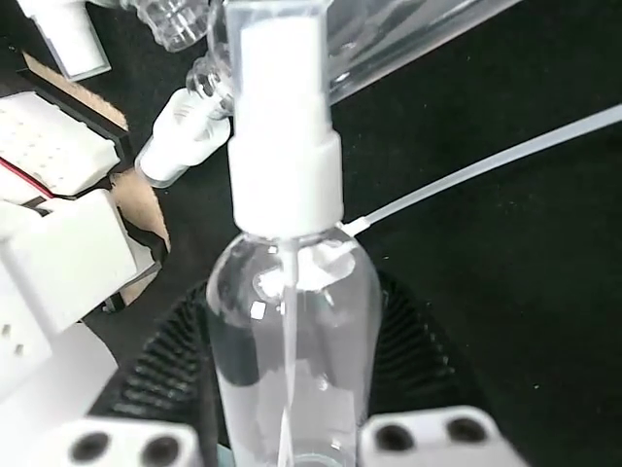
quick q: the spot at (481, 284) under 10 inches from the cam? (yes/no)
Yes.
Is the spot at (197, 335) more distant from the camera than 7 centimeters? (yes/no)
Yes.
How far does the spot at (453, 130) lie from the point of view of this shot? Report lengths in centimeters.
13.3 centimeters.
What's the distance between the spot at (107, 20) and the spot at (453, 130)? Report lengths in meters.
0.129 meters.
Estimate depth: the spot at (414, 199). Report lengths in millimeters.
148 millimeters.
